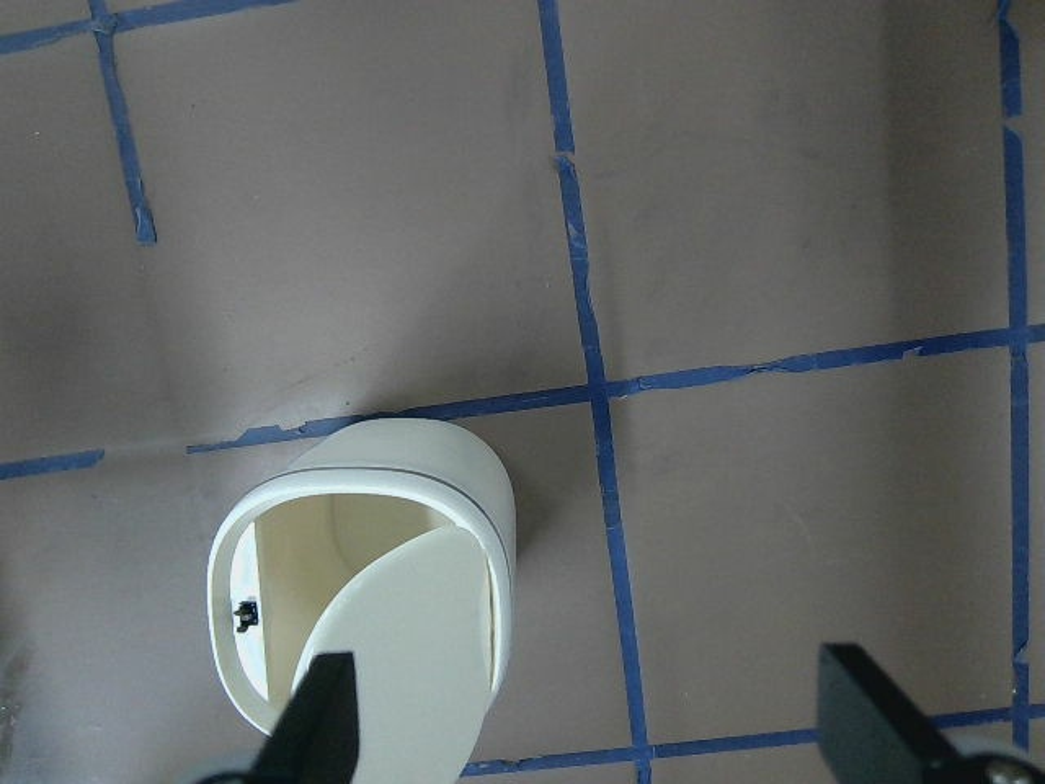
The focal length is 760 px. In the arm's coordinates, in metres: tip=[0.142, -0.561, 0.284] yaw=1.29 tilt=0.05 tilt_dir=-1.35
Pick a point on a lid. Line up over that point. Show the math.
Lid: pixel (412, 616)
Spot straight below the gripper: (569, 424)
Error right in the picture ≈ -0.060 m
Error up in the picture ≈ -0.040 m
Picture right, in the arm's axes = (cos(yaw), sin(yaw)) = (cos(1.29), sin(1.29)) = (0.277, 0.961)
Picture up, in the arm's axes = (-sin(yaw), cos(yaw)) = (-0.961, 0.277)
Move = error right × picture right + error up × picture up = -0.060 × (0.277, 0.961) + (-0.040) × (-0.961, 0.277) = (0.022, -0.069) m
New position = tip + move = (0.142, -0.561) + (0.022, -0.069) = (0.164, -0.630) m
Length of the move = √(0.022² + (-0.069)²) = 0.072 m
Lined up before the move (within 0.02 m)? 0.072 ≥ 0.02, so no
